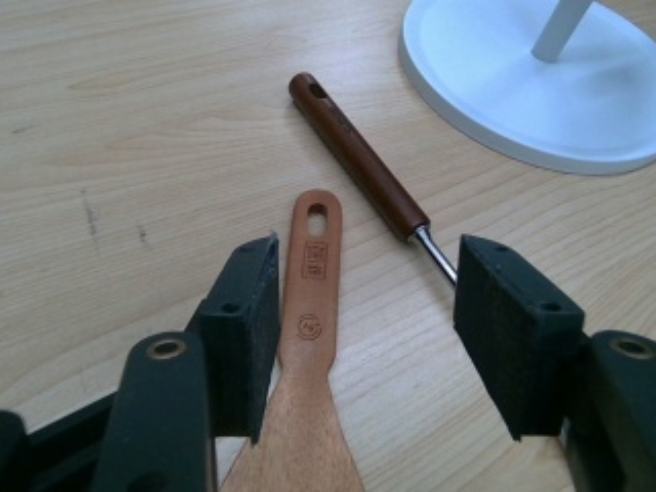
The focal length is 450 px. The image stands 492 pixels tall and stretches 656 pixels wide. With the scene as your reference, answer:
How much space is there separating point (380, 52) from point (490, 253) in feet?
0.86

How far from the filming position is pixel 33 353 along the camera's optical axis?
0.18 meters

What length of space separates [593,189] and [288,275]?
0.20 meters

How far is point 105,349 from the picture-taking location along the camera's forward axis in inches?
7.26

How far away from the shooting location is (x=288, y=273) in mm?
205

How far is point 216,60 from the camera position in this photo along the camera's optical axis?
0.953ft

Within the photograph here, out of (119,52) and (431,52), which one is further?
(431,52)

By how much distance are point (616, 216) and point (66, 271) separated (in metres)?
0.30

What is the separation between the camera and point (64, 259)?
0.667ft

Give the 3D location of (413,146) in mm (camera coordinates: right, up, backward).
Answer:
(51, 60, -271)

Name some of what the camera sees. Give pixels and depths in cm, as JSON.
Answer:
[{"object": "wooden spatula", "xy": [314, 298], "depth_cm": 19.9}]

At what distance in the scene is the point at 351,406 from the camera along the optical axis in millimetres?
185

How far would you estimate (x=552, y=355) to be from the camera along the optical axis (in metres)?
0.07

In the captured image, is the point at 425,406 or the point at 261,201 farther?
the point at 261,201

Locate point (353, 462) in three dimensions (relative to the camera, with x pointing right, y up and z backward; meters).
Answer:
(0.010, -0.083, -0.169)

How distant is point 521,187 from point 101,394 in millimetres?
242

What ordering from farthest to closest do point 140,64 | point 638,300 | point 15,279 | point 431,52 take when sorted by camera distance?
1. point 431,52
2. point 140,64
3. point 638,300
4. point 15,279

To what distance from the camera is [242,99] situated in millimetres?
274
